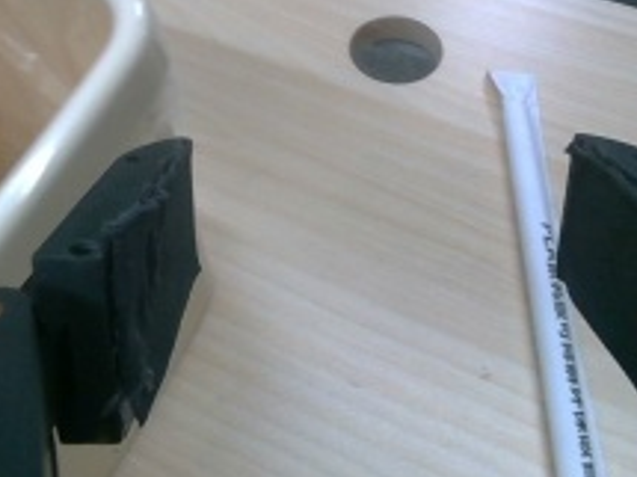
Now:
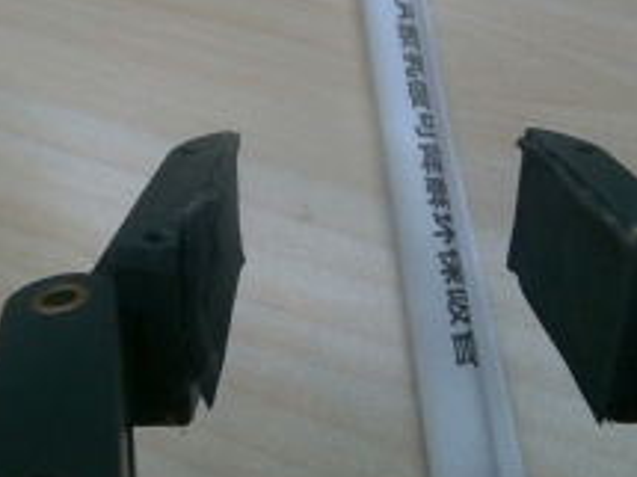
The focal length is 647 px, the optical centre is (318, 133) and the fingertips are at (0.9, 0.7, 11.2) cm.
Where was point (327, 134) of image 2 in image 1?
[498, 324]
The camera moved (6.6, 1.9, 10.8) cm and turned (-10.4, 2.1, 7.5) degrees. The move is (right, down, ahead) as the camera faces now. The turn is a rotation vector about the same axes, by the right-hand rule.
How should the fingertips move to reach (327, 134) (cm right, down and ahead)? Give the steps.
Match in image 1: (498, 324)
Lens distortion: small
Without the rotation = (498, 324) rotated by (10.4, -2.1, -7.5) degrees = (482, 178)
Parallax in x = 482 - 327 = 155 px
Pixels from centre = 482 - 318 = 164 px
Depth = (focal length * move right - pixels from centre * move ahead) / parallax = (647 * 6.6 - 164 * 10.8) / 155 = (4270.2 - 1771.2) / 155 = 2499 / 155 = 16.1 cm
Right of the camera = (x - centre x) * depth / focal length = (327 - 318) * 16.1 / 647 = 0.2 cm
Down from the camera = (y - centre y) * depth / focal length = (134 - 133) * 16.1 / 647 = 0.0 cm
From the fingertips = (right, down, depth) - fingertips = (0.2, 0.0, 16.1) - (0.9, 0.7, 11.2) = (-0.7, -0.7, 4.9) cm
Between the fingers? no
